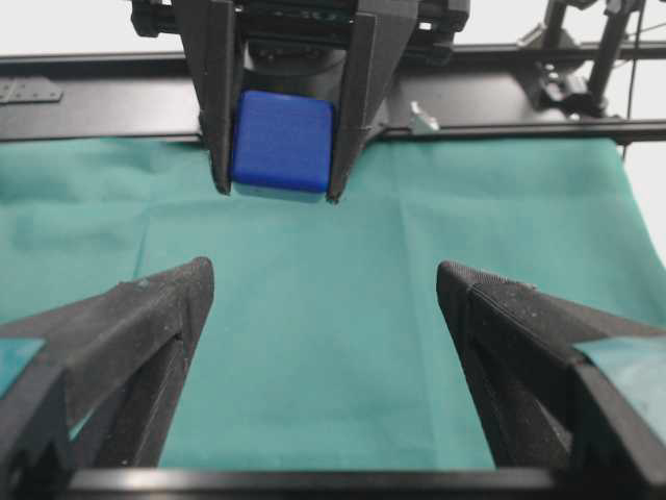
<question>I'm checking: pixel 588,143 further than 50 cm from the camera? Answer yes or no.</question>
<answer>yes</answer>
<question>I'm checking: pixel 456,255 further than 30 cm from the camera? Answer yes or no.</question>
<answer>yes</answer>
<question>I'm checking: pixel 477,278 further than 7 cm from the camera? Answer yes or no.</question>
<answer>yes</answer>
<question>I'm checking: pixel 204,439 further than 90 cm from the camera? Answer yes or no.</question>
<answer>no</answer>
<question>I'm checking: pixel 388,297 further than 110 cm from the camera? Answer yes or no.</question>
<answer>no</answer>
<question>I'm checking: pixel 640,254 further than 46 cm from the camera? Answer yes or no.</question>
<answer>yes</answer>
